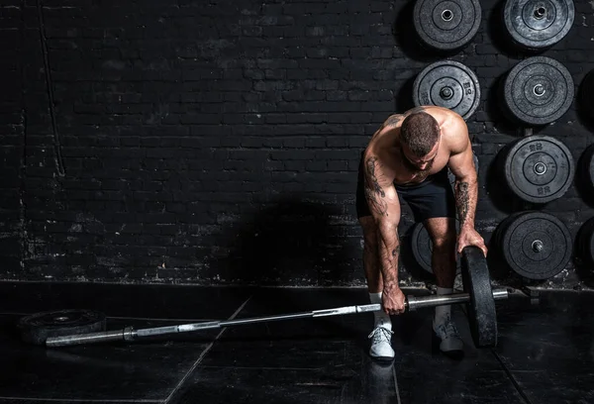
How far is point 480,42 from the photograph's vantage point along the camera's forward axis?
3646 mm

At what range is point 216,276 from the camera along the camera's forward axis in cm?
395

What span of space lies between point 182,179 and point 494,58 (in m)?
2.20

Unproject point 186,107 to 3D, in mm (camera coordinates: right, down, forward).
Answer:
(-752, -644, 3893)

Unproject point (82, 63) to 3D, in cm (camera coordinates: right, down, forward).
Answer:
(-148, -95, 394)

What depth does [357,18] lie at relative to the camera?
372 centimetres

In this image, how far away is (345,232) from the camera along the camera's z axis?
3.81 m

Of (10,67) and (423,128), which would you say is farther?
(10,67)

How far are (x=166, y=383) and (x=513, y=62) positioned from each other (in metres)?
2.85

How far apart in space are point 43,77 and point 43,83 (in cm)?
4

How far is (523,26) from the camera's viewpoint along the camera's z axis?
11.3 feet

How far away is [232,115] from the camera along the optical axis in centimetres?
386

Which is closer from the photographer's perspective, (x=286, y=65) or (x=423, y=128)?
(x=423, y=128)

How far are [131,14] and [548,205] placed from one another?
9.94ft

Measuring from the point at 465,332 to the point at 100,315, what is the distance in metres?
1.80

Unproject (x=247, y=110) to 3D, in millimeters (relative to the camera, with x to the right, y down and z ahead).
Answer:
(-330, -616, 3848)

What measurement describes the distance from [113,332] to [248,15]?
225cm

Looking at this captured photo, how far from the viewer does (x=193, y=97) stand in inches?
153

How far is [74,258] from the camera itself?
4035 millimetres

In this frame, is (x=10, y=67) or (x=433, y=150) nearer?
(x=433, y=150)

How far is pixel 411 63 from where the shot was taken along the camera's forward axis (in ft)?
12.2
